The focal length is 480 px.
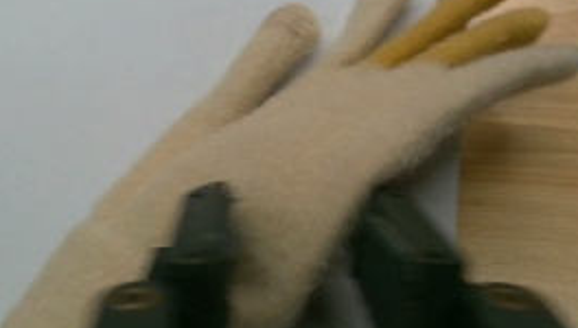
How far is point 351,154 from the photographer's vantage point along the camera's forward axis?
4.59 inches

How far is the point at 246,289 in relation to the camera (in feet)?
0.320

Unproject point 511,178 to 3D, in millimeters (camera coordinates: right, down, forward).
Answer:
(73, 5, 164)

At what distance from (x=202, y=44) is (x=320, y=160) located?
111 mm

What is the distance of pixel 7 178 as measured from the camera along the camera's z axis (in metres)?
0.177

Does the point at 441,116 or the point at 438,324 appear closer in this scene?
the point at 438,324

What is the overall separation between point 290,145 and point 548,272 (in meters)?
0.087

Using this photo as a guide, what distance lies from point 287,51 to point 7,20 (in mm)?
157

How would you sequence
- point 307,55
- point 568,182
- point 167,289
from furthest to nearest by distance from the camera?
point 307,55 → point 568,182 → point 167,289

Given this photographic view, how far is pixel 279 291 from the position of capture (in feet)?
0.317

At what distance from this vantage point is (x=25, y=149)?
0.604ft

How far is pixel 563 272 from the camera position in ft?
0.475

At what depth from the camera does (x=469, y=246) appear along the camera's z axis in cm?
15.2

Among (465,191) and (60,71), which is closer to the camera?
(465,191)

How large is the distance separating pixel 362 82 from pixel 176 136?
66mm

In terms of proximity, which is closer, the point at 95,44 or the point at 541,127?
the point at 541,127

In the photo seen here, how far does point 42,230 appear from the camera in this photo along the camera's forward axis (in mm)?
160

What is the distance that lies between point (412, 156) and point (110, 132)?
0.119 m

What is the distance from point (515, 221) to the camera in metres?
0.155

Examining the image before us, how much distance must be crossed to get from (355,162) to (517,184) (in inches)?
3.05

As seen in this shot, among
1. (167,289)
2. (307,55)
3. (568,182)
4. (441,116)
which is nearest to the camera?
(167,289)

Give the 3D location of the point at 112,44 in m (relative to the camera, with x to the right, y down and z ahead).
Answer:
(-0.081, -0.054, 0.215)

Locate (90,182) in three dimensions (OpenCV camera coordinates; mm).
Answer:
(-73, 7, 170)
